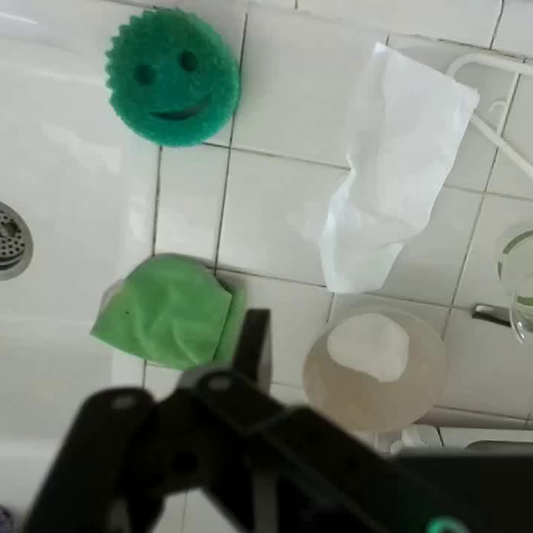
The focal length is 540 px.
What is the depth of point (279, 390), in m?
0.54
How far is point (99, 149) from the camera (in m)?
0.61
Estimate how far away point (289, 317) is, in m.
0.51
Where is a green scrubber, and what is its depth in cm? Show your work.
Pixel: (171, 64)
Edges: (108, 77), (238, 77)
Span in pixels = 238 - 108 = 130 px
Actual span: about 9.4 cm
Distance from the camera = focal length * actual span / span in pixels = 540 * 9.4 / 130 = 39.0 cm
